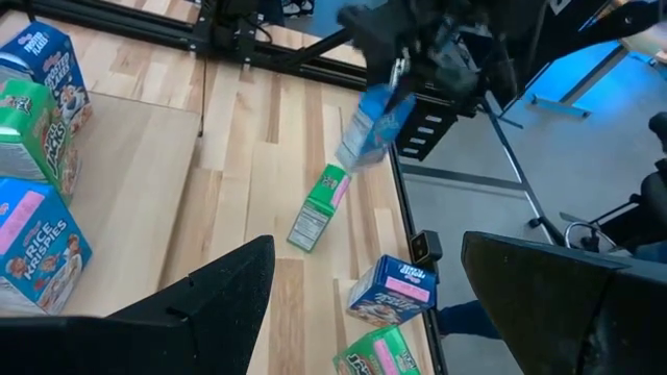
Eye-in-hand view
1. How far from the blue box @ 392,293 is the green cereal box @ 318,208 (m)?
0.136
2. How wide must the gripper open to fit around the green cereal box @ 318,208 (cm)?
3.9
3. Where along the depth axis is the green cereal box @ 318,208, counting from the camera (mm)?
425
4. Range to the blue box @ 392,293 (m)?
0.404
